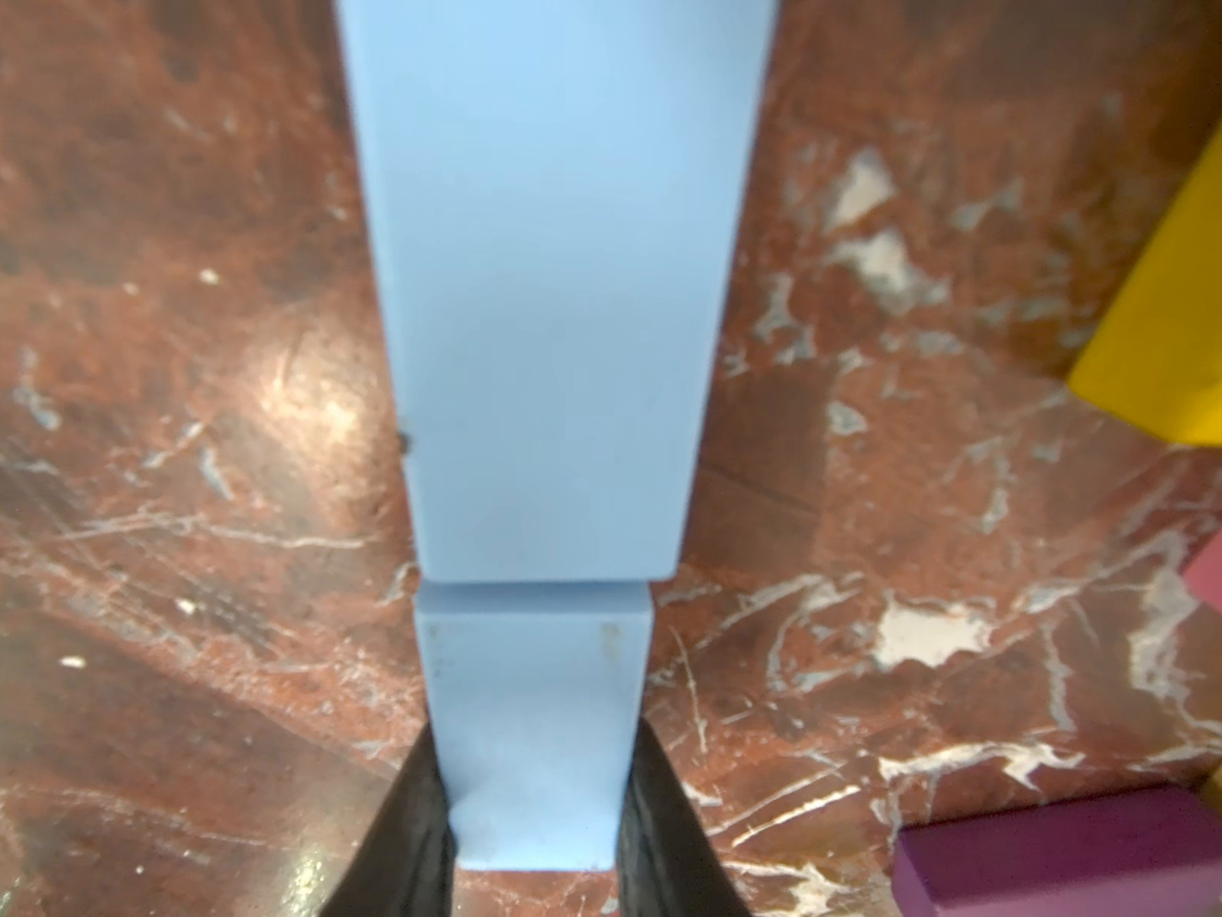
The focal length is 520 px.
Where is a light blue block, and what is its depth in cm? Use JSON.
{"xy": [533, 654], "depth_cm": 6.4}
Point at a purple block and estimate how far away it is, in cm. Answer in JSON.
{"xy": [1133, 854], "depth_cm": 10.5}
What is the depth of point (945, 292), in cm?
5.8
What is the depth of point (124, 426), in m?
0.064
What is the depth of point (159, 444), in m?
0.065
